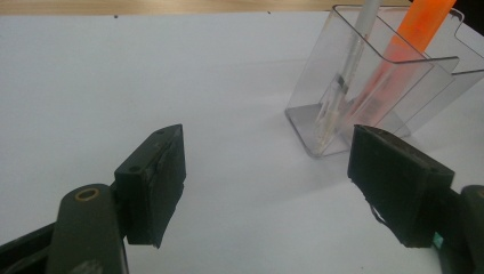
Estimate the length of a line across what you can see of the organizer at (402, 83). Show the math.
Physical size ≈ 14.1 cm
Edge pixels: (295, 89), (466, 46)
Size in the image = √((466 - 295)² + (89 - 46)²) = 176 px
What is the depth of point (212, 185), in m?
0.181
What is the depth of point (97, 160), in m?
0.176
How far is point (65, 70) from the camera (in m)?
0.220
